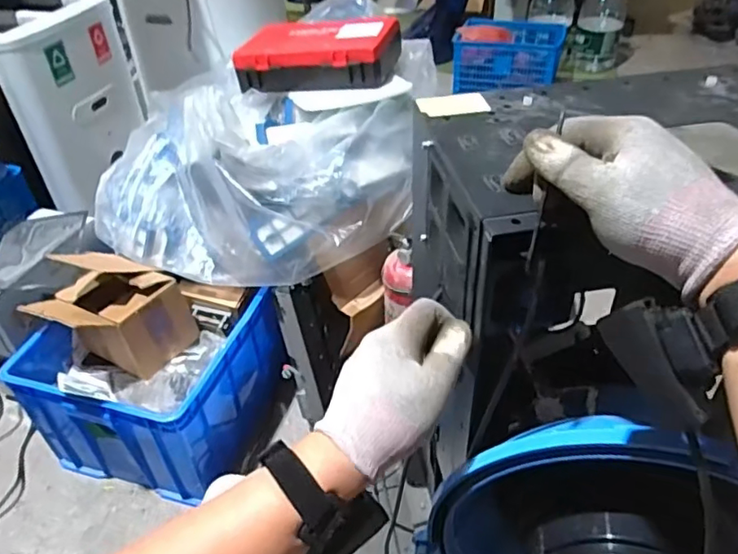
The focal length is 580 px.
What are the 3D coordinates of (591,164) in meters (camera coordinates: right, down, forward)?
(0.123, -0.062, 0.321)

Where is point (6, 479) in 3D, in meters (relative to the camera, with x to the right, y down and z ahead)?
(-0.805, 0.449, 1.269)

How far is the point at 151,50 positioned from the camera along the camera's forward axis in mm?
1753

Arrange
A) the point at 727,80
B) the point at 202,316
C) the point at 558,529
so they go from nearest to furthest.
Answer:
the point at 558,529 < the point at 727,80 < the point at 202,316

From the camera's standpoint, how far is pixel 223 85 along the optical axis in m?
1.53

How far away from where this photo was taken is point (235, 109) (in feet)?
4.29

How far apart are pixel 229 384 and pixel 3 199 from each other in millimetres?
852

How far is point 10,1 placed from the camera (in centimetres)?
181.1

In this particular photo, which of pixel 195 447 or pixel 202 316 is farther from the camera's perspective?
pixel 202 316

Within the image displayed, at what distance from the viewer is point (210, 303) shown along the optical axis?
4.215ft

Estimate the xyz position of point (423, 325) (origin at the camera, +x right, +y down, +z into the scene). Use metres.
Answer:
(0.040, 0.036, 0.425)

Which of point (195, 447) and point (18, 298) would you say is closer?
point (195, 447)

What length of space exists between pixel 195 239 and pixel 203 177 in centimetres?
14.8

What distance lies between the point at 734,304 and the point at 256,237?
101.1 centimetres

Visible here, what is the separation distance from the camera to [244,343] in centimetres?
122.6

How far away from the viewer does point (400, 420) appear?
0.40 meters

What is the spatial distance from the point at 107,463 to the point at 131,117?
1.16 metres

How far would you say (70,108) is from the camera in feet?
5.53

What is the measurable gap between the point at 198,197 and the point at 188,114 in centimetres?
17.6

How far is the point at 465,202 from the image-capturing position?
398 millimetres

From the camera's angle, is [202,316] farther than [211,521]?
Yes

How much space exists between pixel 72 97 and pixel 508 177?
5.521ft

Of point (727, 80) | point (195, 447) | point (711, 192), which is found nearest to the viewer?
point (711, 192)
